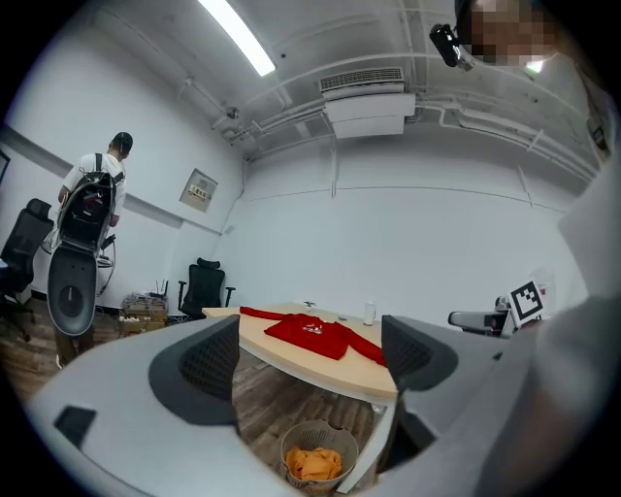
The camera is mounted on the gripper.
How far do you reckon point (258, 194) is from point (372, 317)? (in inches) Roughly 90.5 inches
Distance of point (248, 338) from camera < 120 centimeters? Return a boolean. True
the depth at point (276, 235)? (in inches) Roughly 73.3 inches
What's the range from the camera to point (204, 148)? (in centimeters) Roughly 167.9 centimeters
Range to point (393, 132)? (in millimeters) Roughly 1387 millimeters
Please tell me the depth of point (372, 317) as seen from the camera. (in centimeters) Roughly 100.2 centimeters
